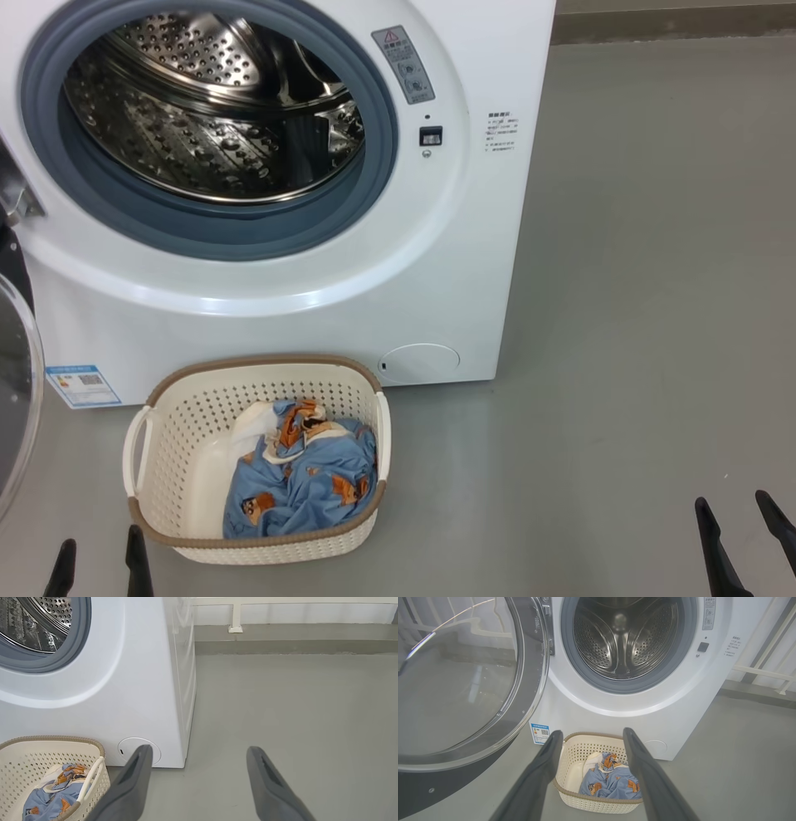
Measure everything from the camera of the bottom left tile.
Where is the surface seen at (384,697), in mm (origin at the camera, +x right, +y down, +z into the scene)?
(638, -41, 836)

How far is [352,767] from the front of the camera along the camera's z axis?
608 mm

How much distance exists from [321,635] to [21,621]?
44.94 inches

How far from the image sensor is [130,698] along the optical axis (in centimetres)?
47.7

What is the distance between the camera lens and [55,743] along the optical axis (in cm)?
55.2

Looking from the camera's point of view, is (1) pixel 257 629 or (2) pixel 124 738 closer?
(2) pixel 124 738

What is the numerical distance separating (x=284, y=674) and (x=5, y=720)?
92.4 centimetres

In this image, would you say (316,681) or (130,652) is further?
(316,681)

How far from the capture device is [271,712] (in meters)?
0.79

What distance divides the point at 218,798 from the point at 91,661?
0.40m

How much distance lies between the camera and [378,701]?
815 millimetres

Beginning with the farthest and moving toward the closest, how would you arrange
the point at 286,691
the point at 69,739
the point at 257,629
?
the point at 257,629 → the point at 286,691 → the point at 69,739

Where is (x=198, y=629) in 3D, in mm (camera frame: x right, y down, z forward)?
(-2, -399, 1222)

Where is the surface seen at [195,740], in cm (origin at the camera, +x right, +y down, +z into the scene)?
(-0.8, 9.3, 70.4)

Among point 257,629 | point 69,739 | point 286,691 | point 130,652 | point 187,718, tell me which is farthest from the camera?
point 257,629

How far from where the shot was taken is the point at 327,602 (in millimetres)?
1083

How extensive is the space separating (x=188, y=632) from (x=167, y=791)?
1.282 feet

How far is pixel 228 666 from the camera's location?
106.5 cm

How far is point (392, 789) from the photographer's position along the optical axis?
552mm

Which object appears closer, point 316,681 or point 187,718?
point 187,718

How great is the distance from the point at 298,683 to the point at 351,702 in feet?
0.62

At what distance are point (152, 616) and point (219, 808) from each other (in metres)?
0.41

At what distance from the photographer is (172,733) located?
52.8 cm
